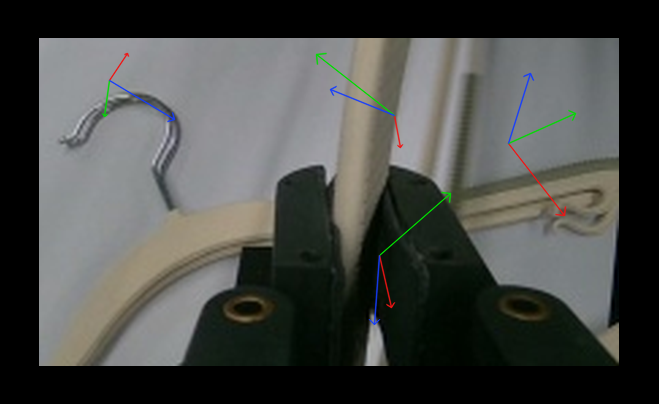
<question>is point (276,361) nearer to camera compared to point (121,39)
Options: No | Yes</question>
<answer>Yes</answer>
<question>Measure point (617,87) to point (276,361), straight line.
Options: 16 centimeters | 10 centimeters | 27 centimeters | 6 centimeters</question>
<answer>27 centimeters</answer>
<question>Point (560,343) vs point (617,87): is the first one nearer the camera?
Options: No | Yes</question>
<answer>Yes</answer>
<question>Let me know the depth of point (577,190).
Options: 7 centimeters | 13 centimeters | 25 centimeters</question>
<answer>25 centimeters</answer>
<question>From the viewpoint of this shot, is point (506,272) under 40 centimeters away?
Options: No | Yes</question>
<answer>Yes</answer>
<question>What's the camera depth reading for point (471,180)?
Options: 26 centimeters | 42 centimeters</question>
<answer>26 centimeters</answer>
